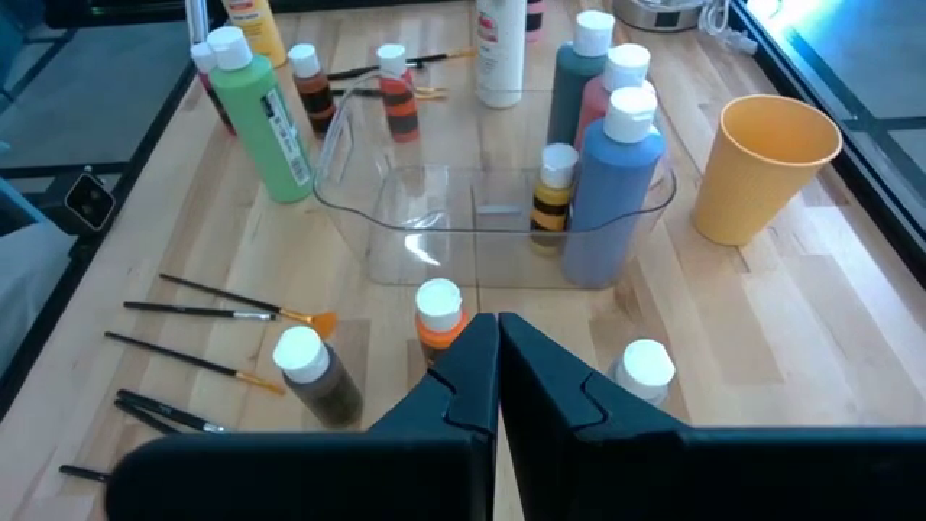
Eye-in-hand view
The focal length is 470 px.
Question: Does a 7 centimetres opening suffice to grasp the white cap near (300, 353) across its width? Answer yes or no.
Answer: Yes

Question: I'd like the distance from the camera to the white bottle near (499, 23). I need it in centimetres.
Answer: 46 centimetres

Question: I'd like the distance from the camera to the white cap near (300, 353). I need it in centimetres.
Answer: 26 centimetres

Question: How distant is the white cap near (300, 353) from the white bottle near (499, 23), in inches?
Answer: 15 inches

